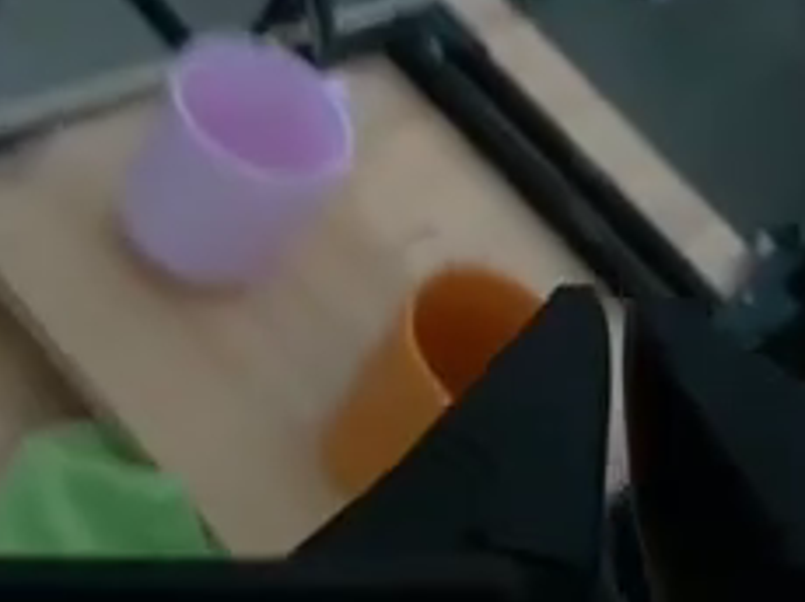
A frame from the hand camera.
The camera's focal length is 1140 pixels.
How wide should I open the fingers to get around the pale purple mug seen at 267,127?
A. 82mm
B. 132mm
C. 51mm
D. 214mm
A. 82mm
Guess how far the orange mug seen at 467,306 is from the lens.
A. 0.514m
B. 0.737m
A. 0.514m
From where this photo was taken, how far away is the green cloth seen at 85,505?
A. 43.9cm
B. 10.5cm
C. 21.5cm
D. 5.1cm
A. 43.9cm
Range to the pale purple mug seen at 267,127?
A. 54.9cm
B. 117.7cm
A. 54.9cm
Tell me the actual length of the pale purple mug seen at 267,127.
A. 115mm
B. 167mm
A. 115mm
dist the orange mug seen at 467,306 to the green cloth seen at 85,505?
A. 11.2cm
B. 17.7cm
B. 17.7cm
